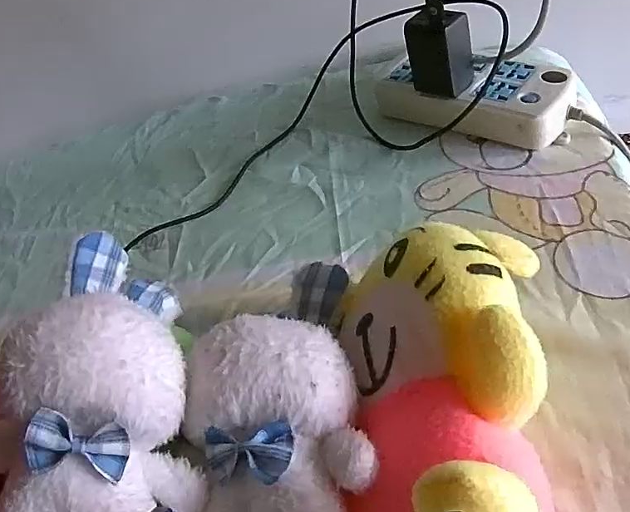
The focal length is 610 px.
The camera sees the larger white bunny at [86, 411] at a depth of 8.1in.
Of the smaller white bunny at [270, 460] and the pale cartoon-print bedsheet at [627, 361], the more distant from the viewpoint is the pale cartoon-print bedsheet.
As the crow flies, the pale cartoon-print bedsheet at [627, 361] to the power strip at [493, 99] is 9.6in.
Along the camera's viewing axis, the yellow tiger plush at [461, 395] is 8.9in out.
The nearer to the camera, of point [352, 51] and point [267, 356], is point [267, 356].
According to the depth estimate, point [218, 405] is 9.1in from the camera.
